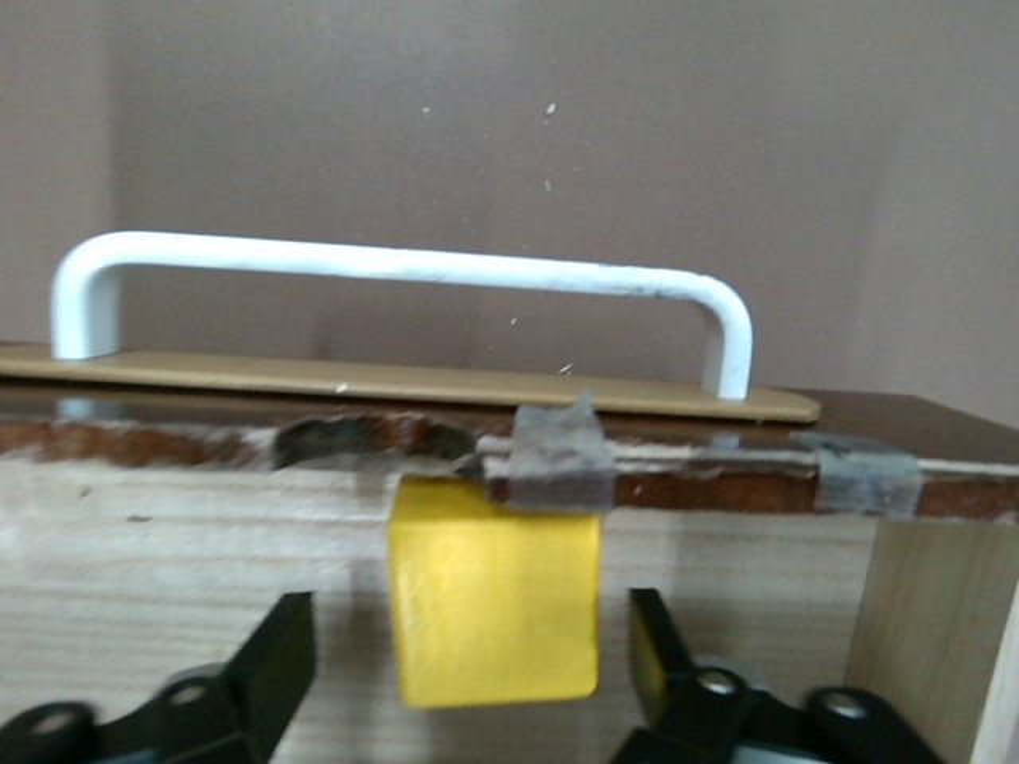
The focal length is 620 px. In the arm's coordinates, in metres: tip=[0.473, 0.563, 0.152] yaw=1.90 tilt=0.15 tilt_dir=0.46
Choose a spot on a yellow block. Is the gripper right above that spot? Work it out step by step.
Yellow block: pixel (494, 592)
Going straight down, the gripper lands at: (472, 608)
Error right in the picture ≈ 0.006 m
Error up in the picture ≈ 0.023 m
Picture right, in the arm's axes = (cos(yaw), sin(yaw)) = (cos(1.90), sin(1.90)) = (-0.323, 0.946)
Picture up, in the arm's axes = (-sin(yaw), cos(yaw)) = (-0.946, -0.323)
Move = error right × picture right + error up × picture up = 0.006 × (-0.323, 0.946) + 0.023 × (-0.946, -0.323) = (-0.024, -0.002) m
Goal = tip + move = (0.473, 0.563) + (-0.024, -0.002) = (0.449, 0.561) m
Length of the move = √((-0.024)² + (-0.002)²) = 0.024 m
Lined up (within 0.02 m)? 0.024 ≥ 0.02, so no
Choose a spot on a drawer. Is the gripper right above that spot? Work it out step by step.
Drawer: pixel (191, 541)
Going straight down, the gripper lands at: (472, 608)
Error right in the picture ≈ -0.085 m
Error up in the picture ≈ 0.008 m
Picture right, in the arm's axes = (cos(yaw), sin(yaw)) = (cos(1.90), sin(1.90)) = (-0.323, 0.946)
Picture up, in the arm's axes = (-sin(yaw), cos(yaw)) = (-0.946, -0.323)
Move = error right × picture right + error up × picture up = -0.085 × (-0.323, 0.946) + 0.008 × (-0.946, -0.323) = (0.020, -0.083) m
Goal = tip + move = (0.473, 0.563) + (0.020, -0.083) = (0.493, 0.480) m
Length of the move = √(0.020² + (-0.083)²) = 0.085 m
Lined up (within 0.02 m)? 0.085 ≥ 0.02, so no
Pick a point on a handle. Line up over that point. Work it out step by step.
Handle: pixel (398, 263)
Going straight down, the gripper lands at: (472, 608)
Error right in the picture ≈ -0.015 m
Error up in the picture ≈ 0.091 m
Picture right, in the arm's axes = (cos(yaw), sin(yaw)) = (cos(1.90), sin(1.90)) = (-0.323, 0.946)
Picture up, in the arm's axes = (-sin(yaw), cos(yaw)) = (-0.946, -0.323)
Move = error right × picture right + error up × picture up = -0.015 × (-0.323, 0.946) + 0.091 × (-0.946, -0.323) = (-0.081, -0.044) m
Goal = tip + move = (0.473, 0.563) + (-0.081, -0.044) = (0.392, 0.519) m
Length of the move = √((-0.081)² + (-0.044)²) = 0.092 m
Lined up before moving (within 0.02 m)? 0.092 ≥ 0.02, so no
